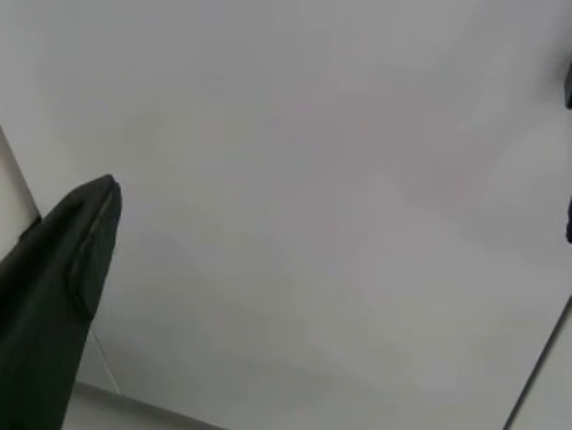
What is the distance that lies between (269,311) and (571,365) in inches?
8.40

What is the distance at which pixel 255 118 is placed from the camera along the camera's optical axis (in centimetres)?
32.4

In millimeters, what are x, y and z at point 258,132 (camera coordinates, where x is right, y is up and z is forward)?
(-15, 46, 330)

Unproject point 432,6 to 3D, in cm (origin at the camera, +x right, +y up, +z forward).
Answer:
(6.2, 8.9, 24.7)

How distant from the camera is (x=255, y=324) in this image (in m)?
0.47

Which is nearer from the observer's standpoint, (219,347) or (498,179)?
(498,179)

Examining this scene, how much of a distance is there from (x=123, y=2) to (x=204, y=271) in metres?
0.21

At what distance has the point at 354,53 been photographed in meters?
0.28

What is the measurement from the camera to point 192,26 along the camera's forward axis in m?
0.30

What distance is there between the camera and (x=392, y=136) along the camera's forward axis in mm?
302

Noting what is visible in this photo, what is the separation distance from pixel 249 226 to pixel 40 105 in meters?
0.15

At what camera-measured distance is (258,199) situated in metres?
0.37

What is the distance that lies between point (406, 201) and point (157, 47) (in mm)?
159

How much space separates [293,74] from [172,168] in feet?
0.39

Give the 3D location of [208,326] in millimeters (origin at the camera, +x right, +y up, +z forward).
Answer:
(-65, -94, 497)

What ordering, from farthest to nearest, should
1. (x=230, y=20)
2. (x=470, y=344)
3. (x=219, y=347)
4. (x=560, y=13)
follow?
(x=219, y=347) > (x=470, y=344) > (x=230, y=20) > (x=560, y=13)

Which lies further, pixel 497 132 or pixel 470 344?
pixel 470 344

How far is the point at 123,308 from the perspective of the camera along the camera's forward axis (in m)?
0.53

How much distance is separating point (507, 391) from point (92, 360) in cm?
42.3

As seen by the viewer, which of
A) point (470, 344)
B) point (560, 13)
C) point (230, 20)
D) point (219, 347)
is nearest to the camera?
point (560, 13)

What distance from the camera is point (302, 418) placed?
54.9 centimetres

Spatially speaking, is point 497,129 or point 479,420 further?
point 479,420

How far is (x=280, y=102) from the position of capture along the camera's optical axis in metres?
0.31
